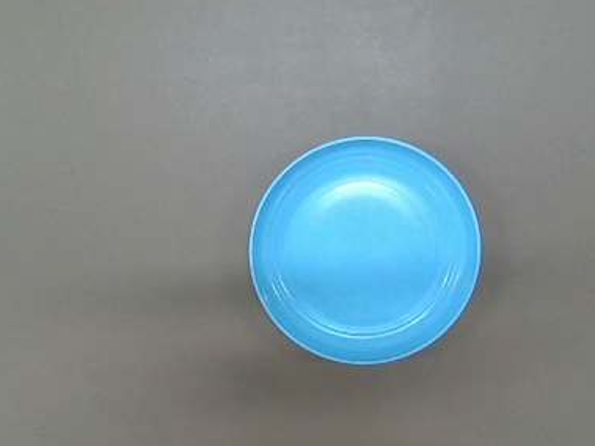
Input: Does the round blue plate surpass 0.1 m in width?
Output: Yes
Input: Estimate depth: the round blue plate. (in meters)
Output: About 0.537 m
